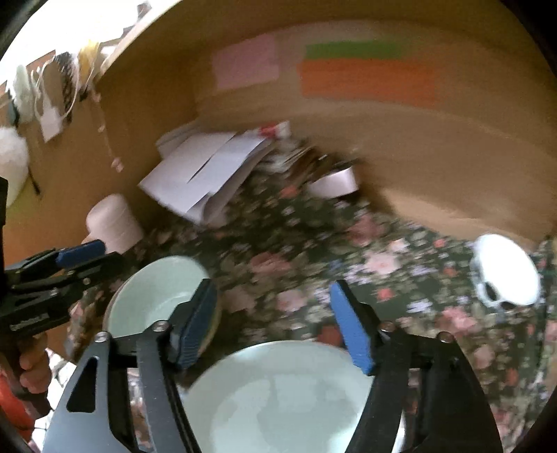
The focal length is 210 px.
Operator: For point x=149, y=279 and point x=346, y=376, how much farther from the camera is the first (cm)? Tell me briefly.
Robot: Around 10.2 cm, I think.
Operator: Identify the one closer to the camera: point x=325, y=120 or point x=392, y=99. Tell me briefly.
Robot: Point x=392, y=99, it seems.
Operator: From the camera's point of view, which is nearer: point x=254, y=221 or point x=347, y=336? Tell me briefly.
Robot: Going with point x=347, y=336.
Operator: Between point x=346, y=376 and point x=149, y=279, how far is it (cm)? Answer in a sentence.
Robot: The distance is about 26.4 cm.
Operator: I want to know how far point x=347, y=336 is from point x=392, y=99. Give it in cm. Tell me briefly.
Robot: ~30.0 cm
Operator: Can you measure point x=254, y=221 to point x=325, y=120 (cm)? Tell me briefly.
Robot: Around 19.5 cm, point to point.
